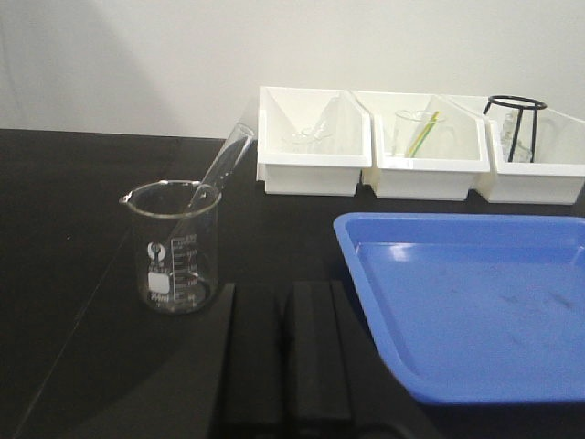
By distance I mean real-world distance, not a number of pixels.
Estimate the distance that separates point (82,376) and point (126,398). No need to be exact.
approximately 298 millimeters
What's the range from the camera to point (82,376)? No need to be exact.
approximately 326 millimeters
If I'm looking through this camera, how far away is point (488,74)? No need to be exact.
approximately 847 millimeters
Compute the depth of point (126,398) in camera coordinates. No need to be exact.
approximately 70 millimeters
